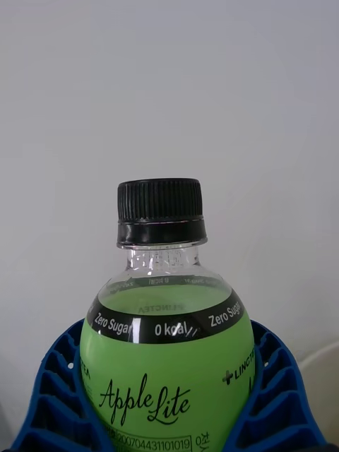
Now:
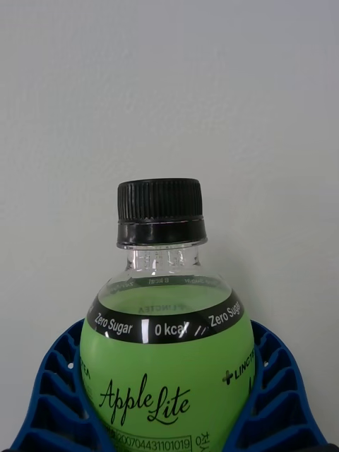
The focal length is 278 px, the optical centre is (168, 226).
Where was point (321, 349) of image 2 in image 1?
out of view
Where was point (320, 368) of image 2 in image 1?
out of view
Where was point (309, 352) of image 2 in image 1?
out of view
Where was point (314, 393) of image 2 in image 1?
out of view
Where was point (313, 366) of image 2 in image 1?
out of view
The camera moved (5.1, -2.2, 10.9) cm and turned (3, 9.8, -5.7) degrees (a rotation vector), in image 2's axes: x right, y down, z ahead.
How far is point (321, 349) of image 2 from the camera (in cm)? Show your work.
In image 1: out of view, so can't triangulate
Depth: about 17.4 cm
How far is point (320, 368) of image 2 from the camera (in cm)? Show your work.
In image 1: out of view, so can't triangulate
Depth: about 17.6 cm
